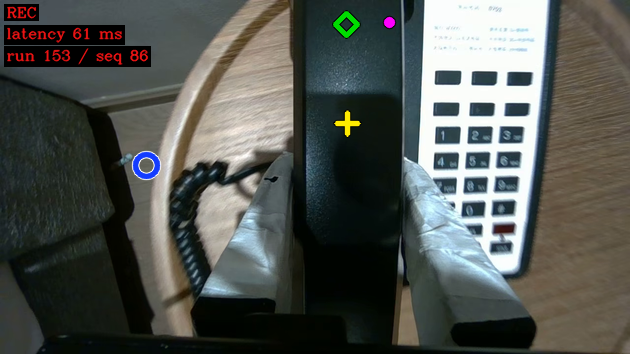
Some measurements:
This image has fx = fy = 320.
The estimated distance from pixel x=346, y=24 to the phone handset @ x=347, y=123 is 3.5 centimetres.
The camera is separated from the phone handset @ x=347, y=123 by 11.5 centimetres.
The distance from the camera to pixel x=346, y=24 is 11.3 centimetres.
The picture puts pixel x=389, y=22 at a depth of 11.4 centimetres.
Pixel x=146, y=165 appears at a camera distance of 78.8 centimetres.
